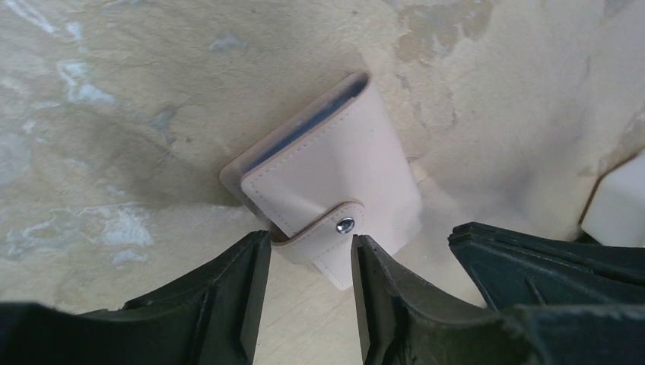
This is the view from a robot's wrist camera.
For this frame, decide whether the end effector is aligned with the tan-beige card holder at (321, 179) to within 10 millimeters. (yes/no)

No.

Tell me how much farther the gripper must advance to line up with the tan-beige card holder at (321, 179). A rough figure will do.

Approximately 18 millimeters.

